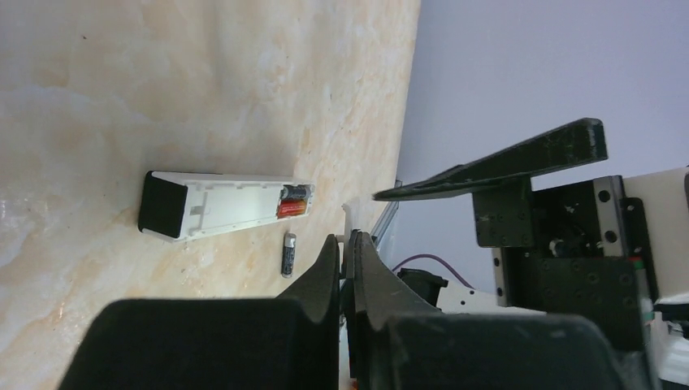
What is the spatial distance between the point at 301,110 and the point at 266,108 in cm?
5.2

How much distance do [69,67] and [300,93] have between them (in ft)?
0.565

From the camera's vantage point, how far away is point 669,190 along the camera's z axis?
0.165 meters

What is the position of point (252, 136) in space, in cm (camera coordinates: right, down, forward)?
(-6.4, -3.8, 23.0)

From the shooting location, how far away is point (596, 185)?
0.594 feet

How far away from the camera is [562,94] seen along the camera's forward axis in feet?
2.105

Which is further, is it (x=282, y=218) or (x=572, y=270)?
(x=282, y=218)

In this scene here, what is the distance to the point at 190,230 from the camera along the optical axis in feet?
0.532

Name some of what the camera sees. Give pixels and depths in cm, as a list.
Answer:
- red battery [294, 203]: 26.4 cm
- white remote [227, 207]: 18.3 cm

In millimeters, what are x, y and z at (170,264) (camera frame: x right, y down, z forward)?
(-96, 37, 187)

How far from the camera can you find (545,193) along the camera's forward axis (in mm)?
216

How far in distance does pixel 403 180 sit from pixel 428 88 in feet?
0.743

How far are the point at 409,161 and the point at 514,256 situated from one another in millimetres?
597

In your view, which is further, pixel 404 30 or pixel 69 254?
pixel 404 30

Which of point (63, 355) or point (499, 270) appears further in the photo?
point (499, 270)

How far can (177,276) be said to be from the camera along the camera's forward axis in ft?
0.639

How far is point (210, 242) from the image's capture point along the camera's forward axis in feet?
0.704

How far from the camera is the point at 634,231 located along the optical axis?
173mm
